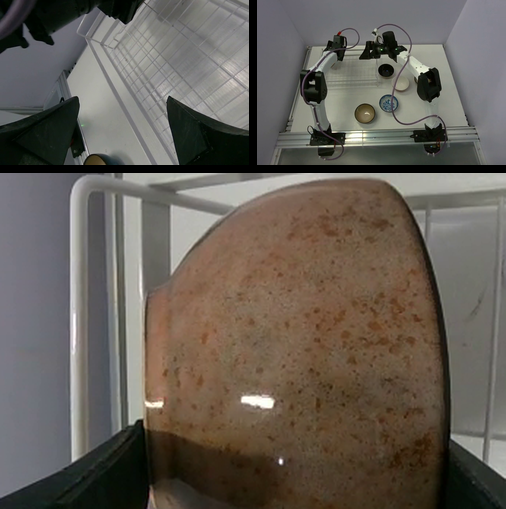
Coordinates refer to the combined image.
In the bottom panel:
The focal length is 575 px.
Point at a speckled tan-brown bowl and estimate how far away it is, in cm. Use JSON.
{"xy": [291, 374], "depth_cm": 11.8}
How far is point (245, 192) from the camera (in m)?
0.313
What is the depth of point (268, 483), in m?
0.121
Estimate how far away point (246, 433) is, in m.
0.120
